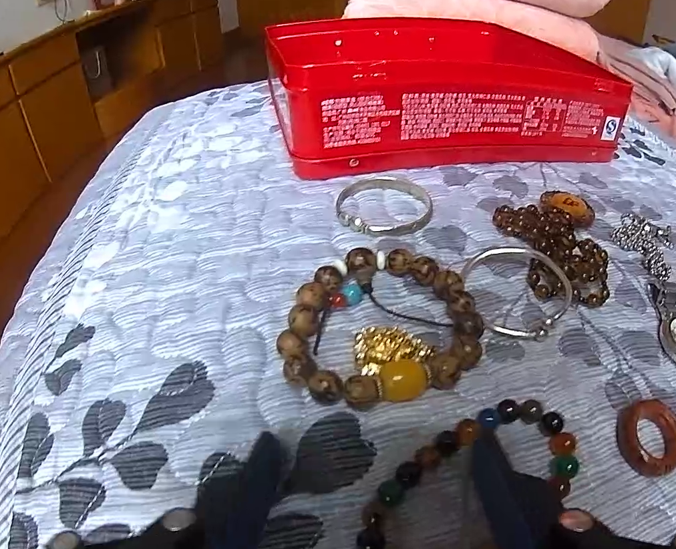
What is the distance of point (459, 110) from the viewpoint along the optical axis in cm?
21.9

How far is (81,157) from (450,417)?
6.078ft

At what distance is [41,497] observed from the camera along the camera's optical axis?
0.337 ft

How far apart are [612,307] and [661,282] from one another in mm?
45

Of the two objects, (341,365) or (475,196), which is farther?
(475,196)

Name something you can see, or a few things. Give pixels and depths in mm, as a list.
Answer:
- red box [443, 125]: 224 mm
- bed [109, 305]: 172 mm

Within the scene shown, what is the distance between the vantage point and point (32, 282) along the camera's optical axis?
0.195m

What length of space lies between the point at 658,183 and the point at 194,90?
234.5 cm

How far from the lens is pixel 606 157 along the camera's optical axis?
0.258 m

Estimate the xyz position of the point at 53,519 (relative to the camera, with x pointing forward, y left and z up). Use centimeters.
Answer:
(9.7, 10.2, -7.7)

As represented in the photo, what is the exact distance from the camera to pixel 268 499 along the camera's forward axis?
93 millimetres

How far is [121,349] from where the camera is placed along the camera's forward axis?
0.499ft

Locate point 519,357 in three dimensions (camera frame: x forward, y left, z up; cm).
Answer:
(13.8, -6.6, -2.9)

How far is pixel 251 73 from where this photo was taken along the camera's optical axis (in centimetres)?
229.2

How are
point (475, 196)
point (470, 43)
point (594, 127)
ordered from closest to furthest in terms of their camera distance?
point (475, 196) < point (594, 127) < point (470, 43)

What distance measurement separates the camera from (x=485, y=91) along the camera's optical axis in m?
0.212

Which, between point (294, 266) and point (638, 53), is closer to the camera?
point (294, 266)

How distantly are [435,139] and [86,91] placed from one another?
1.796 metres
